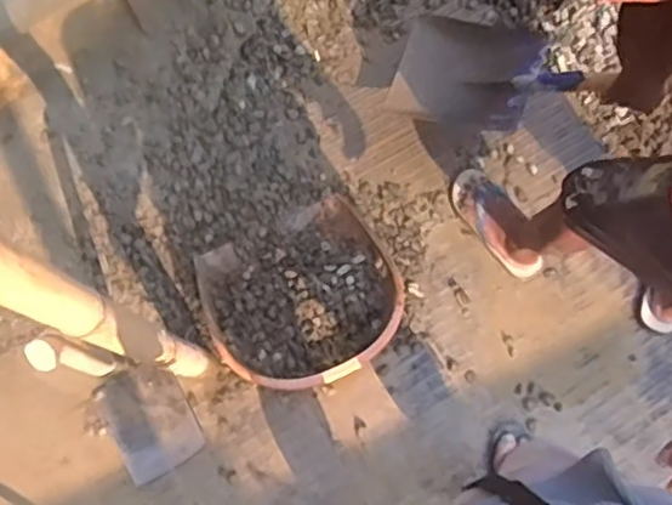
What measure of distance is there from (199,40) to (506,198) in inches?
29.40

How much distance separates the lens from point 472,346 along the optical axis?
1533 mm

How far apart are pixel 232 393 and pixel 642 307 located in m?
0.91

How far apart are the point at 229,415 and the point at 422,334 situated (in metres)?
0.44

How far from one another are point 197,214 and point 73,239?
263 mm

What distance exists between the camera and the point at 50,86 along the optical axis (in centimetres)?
147.4

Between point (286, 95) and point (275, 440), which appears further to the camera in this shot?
point (286, 95)

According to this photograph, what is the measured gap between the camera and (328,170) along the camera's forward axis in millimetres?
1610

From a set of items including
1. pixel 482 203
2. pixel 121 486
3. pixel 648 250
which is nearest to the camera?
pixel 648 250

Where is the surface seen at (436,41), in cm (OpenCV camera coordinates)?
(22.1, -46.4, 155.9)

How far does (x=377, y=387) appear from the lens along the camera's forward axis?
1493 millimetres

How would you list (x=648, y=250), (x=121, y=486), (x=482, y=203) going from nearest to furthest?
(x=648, y=250), (x=121, y=486), (x=482, y=203)

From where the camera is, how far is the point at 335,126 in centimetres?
164.4

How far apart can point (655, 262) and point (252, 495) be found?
2.873ft

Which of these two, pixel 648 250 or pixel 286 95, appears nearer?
pixel 648 250

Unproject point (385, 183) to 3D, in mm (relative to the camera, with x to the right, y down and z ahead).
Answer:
(112, -157, 1616)

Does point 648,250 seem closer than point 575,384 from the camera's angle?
Yes

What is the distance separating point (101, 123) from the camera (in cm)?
151.6

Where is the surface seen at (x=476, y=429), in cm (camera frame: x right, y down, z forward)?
(29.4, 37.0, 148.2)

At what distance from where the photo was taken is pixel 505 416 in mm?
1492

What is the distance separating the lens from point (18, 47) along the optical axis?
1.39 metres

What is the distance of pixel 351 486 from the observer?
4.718 feet

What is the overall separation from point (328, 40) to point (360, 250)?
0.52m
